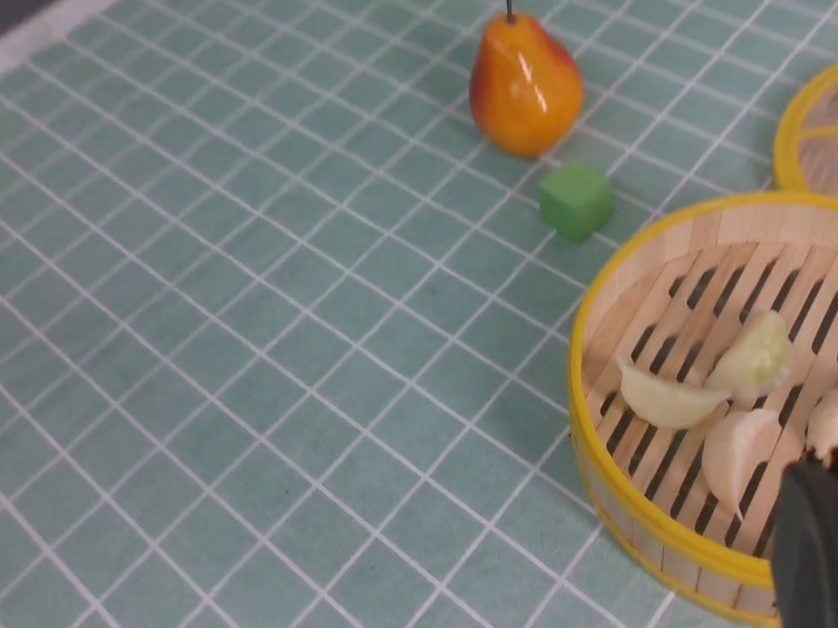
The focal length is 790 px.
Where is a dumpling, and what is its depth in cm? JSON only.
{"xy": [749, 373], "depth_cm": 41.8}
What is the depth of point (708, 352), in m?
0.445
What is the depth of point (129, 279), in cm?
57.3
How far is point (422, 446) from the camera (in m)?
0.467
